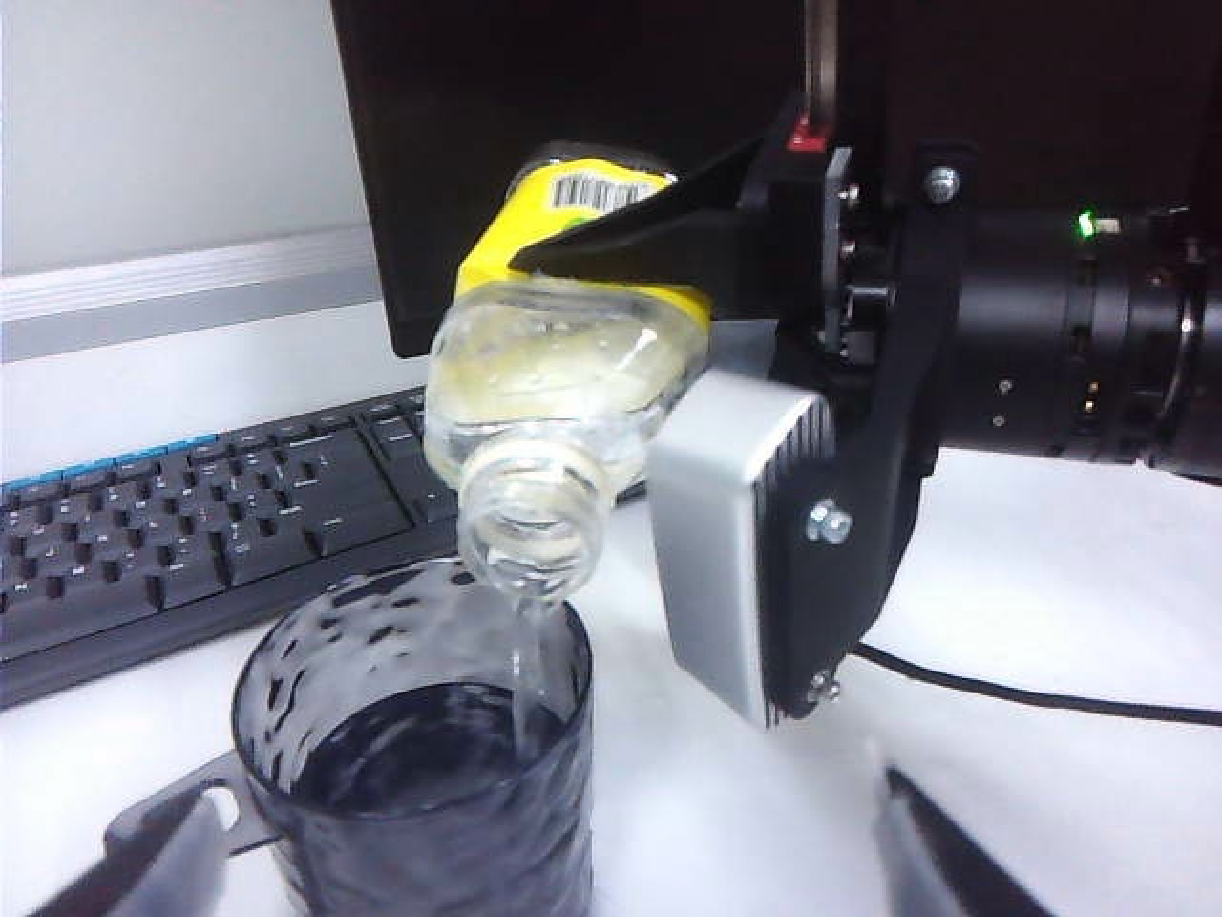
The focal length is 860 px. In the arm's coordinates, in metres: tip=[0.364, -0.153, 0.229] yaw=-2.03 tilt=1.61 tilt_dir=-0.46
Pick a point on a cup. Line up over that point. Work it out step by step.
Cup: pixel (422, 767)
Where the gripper would land: below the image
Gap right in the image ≈ -0.049 m
Gap up in the image ≈ 0.105 m
Image right, in the arm's axes = (cos(yaw), sin(yaw)) = (cos(-2.03), sin(-2.03)) = (-0.443, -0.896)
Image up, in the arm's axes = (-sin(yaw), cos(yaw)) = (0.896, -0.443)
Move = gap right × image right + gap up × image up = -0.049 × (-0.443, -0.896) + 0.105 × (0.896, -0.443) = (0.116, -0.003) m
New position = tip + move = (0.364, -0.153) + (0.116, -0.003) = (0.480, -0.156) m
Distance to move = √(0.116² + (-0.003)²) = 0.116 m
Lined up already (within 0.02 m)? 0.116 ≥ 0.02, so no
